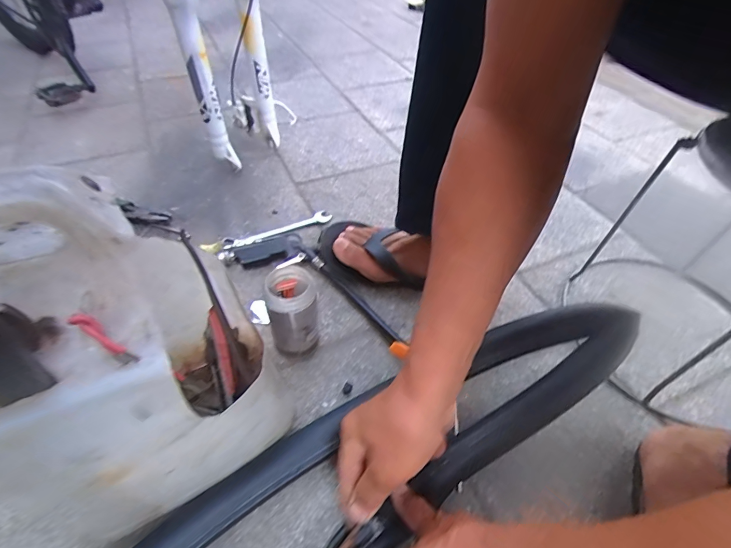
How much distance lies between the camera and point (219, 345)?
17.31 inches

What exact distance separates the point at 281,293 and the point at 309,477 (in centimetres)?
20.0

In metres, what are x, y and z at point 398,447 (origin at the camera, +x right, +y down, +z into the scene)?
(0.026, 0.139, 0.313)

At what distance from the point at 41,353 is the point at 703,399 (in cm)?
66.1

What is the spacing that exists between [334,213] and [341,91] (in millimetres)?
663

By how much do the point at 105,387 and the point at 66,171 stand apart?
38.64 inches

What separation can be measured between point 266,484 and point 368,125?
33.95 inches

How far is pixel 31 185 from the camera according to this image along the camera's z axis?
198 mm

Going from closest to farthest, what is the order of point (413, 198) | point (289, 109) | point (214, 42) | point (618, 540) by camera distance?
point (618, 540) → point (413, 198) → point (214, 42) → point (289, 109)

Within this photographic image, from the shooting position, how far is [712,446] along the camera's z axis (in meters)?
0.34

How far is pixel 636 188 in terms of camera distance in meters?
0.85

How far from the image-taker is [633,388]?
0.49 meters

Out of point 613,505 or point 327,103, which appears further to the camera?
point 327,103

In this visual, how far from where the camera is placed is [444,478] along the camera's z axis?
1.264 feet

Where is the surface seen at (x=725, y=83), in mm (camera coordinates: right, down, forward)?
(348, -184, 377)

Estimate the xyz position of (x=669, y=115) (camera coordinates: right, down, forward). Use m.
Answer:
(0.834, -0.435, 1.071)

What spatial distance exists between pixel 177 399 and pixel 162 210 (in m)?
0.61

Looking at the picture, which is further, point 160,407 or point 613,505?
point 613,505

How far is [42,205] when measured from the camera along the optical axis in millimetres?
200

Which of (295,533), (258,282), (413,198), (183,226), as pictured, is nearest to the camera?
(295,533)

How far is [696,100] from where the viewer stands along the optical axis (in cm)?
39.3

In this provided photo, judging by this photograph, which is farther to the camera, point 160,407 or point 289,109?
point 289,109

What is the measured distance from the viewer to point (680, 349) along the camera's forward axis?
0.53 meters
